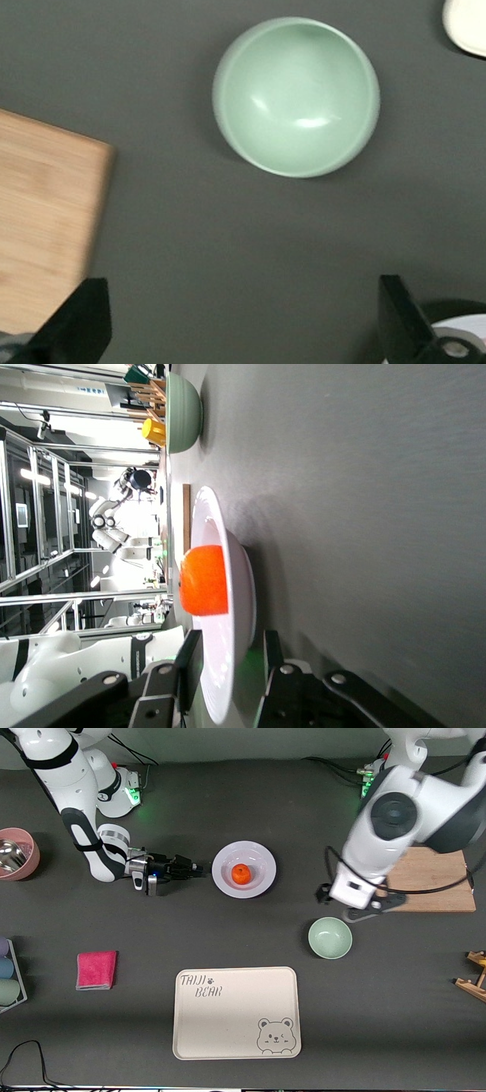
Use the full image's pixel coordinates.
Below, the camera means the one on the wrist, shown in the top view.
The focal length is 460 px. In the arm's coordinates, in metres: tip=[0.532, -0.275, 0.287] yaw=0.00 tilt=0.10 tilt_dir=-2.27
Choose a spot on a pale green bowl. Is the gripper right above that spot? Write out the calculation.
Pale green bowl: pixel (296, 95)
Going straight down, the gripper lands at: (282, 152)
Gap right in the picture ≈ 0.013 m
Gap up in the picture ≈ 0.049 m
Picture right, in the arm's axes = (cos(yaw), sin(yaw)) = (cos(0.00), sin(0.00)) = (1.000, 0.000)
Picture up, in the arm's axes = (-sin(yaw), cos(yaw)) = (0.000, 1.000)
Move = gap right × picture right + gap up × picture up = 0.013 × (1.000, 0.000) + 0.049 × (0.000, 1.000) = (0.013, 0.049) m
Target = tip + move = (0.532, -0.275) + (0.013, 0.049) = (0.545, -0.226) m
Distance to move = √(0.013² + 0.049²) = 0.051 m
Lined up (within 0.02 m)? 0.051 ≥ 0.02, so no
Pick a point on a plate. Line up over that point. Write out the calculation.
Plate: pixel (474, 329)
Going straight down, the gripper lands at: (282, 152)
Gap right in the picture ≈ 0.185 m
Gap up in the picture ≈ -0.183 m
Picture right, in the arm's axes = (cos(yaw), sin(yaw)) = (cos(0.00), sin(0.00)) = (1.000, 0.000)
Picture up, in the arm's axes = (-sin(yaw), cos(yaw)) = (0.000, 1.000)
Move = gap right × picture right + gap up × picture up = 0.185 × (1.000, 0.000) + (-0.183) × (0.000, 1.000) = (0.185, -0.183) m
Target = tip + move = (0.532, -0.275) + (0.185, -0.183) = (0.717, -0.458) m
Distance to move = √(0.185² + (-0.183)²) = 0.260 m
Lined up to begin with (within 0.02 m)? 0.260 ≥ 0.02, so no
